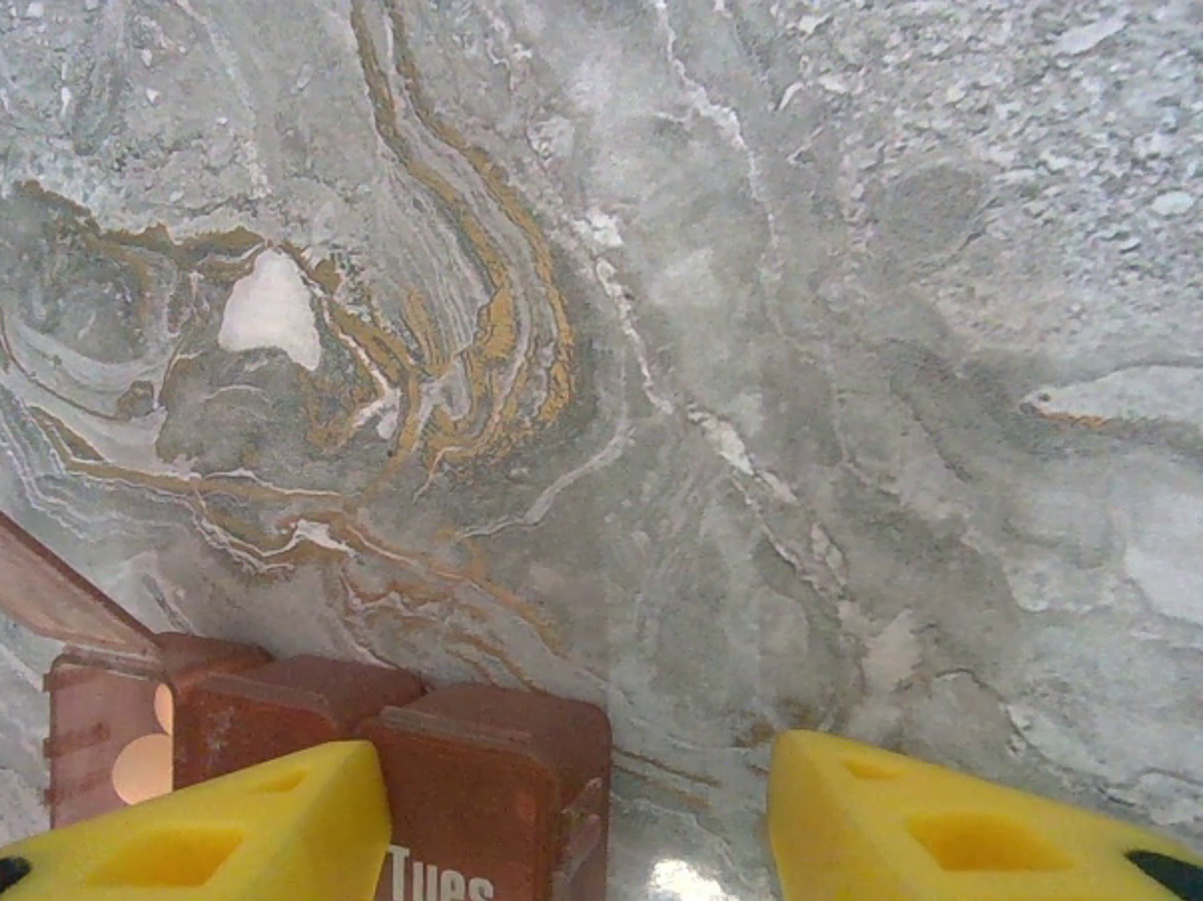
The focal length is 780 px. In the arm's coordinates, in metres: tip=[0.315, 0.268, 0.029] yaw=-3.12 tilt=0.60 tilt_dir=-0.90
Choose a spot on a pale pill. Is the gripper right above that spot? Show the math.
Pale pill: pixel (142, 768)
Where the gripper would land: (576, 774)
Error right in the image ~ -0.064 m
Error up in the image ~ -0.005 m
Image right, in the arm's axes = (cos(yaw), sin(yaw)) = (cos(-3.12), sin(-3.12)) = (-1.000, -0.022)
Image up, in the arm's axes = (-sin(yaw), cos(yaw)) = (0.022, -1.000)
Move = error right * image right + error up * image up = -0.064 * (-1.000, -0.022) + (-0.005) * (0.022, -1.000) = (0.064, 0.006) m
Goal = tip + move = (0.315, 0.268) + (0.064, 0.006) = (0.379, 0.274) m
Length of the move = sqrt(0.064**2 + 0.006**2) = 0.064 m
Lined up (within 0.02 m)? 0.064 >= 0.02, so no
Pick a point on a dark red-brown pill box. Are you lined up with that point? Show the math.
Dark red-brown pill box: pixel (475, 798)
Where the gripper would land: (576, 774)
Error right in the image ~ -0.010 m
Error up in the image ~ -0.002 m
Image right, in the arm's axes = (cos(yaw), sin(yaw)) = (cos(-3.12), sin(-3.12)) = (-1.000, -0.022)
Image up, in the arm's axes = (-sin(yaw), cos(yaw)) = (0.022, -1.000)
Move = error right * image right + error up * image up = -0.010 * (-1.000, -0.022) + (-0.002) * (0.022, -1.000) = (0.010, 0.002) m
Goal = tip + move = (0.315, 0.268) + (0.010, 0.002) = (0.325, 0.270) m
Length of the move = sqrt(0.010**2 + 0.002**2) = 0.010 m
Lined up (within 0.02 m)? 0.010 < 0.02, so yes
